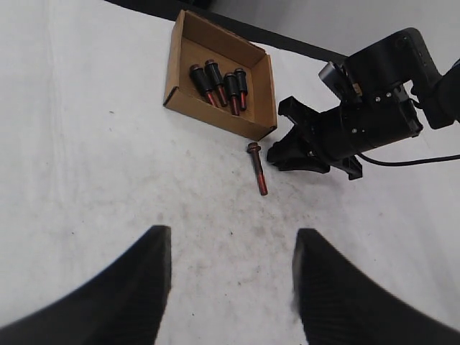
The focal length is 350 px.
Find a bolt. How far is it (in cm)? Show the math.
Location: (253, 147)
Edge pixels: (252, 142), (261, 195)
Apparent span = √((261 − 252)² + (195 − 142)²) = 54 px
Real span ≈ 7.3 cm
Depth = focal length × real span / apparent span = 350 × 7.3 / 54 = 47.3 cm
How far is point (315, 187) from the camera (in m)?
0.528
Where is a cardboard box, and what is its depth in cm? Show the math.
Location: (198, 41)
Edge pixels: (169, 56), (273, 95)
Apparent span = √((273 − 169)² + (95 − 56)²) = 111 px
Real span ≈ 15.9 cm
Depth = focal length × real span / apparent span = 350 × 15.9 / 111 = 50.1 cm
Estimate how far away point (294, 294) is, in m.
0.412
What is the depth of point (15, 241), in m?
0.291
